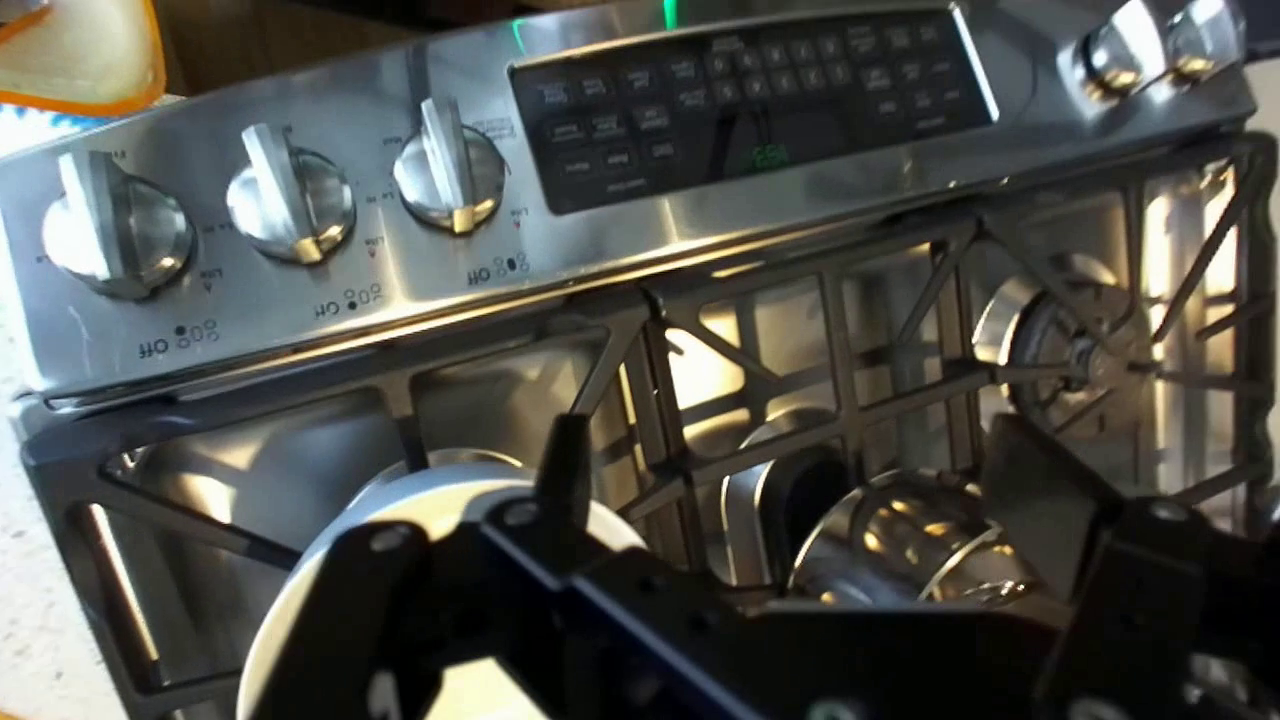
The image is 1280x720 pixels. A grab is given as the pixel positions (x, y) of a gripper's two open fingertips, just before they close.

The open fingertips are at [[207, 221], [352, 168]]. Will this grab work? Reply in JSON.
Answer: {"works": true}

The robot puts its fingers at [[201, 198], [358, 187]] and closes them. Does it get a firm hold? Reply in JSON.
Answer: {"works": true}

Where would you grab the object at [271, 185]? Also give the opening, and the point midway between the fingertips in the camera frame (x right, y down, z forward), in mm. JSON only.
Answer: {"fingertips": [[234, 200], [329, 188]], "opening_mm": 39, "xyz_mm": [-158, -74, 321]}

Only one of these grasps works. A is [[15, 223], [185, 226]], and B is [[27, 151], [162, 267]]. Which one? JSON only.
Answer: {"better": "A", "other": "slips"}

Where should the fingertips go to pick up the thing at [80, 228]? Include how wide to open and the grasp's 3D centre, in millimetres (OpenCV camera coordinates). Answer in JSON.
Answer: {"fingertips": [[36, 234], [169, 230]], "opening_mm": 46, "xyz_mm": [-222, -54, 302]}

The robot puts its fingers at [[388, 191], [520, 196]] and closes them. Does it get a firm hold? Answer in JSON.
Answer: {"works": true}

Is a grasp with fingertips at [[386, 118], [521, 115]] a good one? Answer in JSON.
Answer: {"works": false, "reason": "slips"}

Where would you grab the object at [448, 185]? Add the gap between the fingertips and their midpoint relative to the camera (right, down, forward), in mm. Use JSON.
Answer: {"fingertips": [[420, 178], [484, 159]], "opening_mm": 31, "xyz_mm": [-90, -91, 344]}

